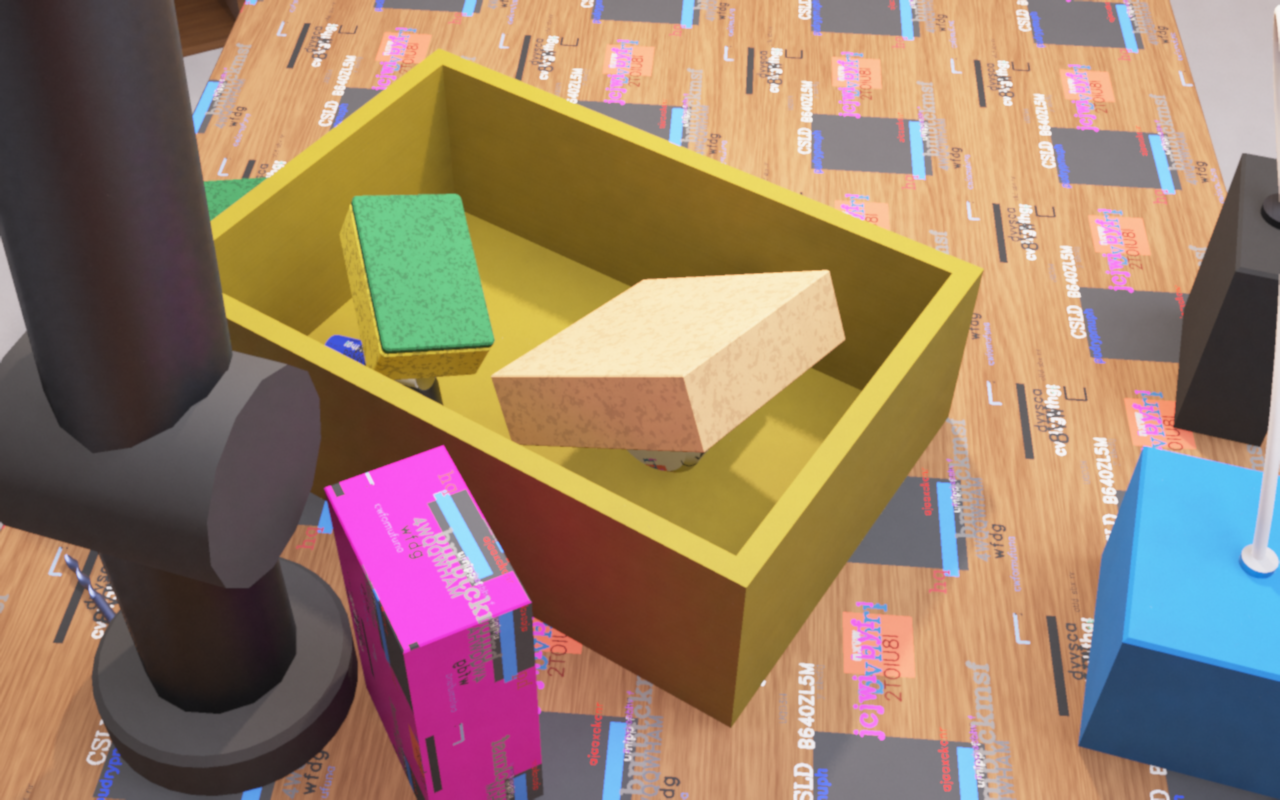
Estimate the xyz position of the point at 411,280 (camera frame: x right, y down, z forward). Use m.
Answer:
(-0.126, -0.066, 0.845)

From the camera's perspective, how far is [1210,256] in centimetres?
93.3

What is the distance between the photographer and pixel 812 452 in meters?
0.904

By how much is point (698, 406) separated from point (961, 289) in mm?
189

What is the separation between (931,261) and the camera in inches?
33.30

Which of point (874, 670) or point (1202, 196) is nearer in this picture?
point (874, 670)

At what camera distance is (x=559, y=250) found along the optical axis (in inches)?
40.13

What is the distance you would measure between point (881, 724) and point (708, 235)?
1.035ft

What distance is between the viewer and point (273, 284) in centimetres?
91.3

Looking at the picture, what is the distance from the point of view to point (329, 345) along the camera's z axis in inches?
35.49

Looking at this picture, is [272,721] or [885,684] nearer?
[272,721]

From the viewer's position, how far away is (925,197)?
3.523 feet

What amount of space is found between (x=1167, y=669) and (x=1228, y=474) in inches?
4.76

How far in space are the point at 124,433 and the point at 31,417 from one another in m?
0.045

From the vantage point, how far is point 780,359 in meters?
0.782

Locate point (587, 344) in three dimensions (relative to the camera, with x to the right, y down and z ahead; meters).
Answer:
(-0.028, -0.029, 0.807)

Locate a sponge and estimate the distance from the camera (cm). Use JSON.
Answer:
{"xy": [415, 286], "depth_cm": 84.5}

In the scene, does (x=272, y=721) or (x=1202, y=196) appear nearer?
(x=272, y=721)
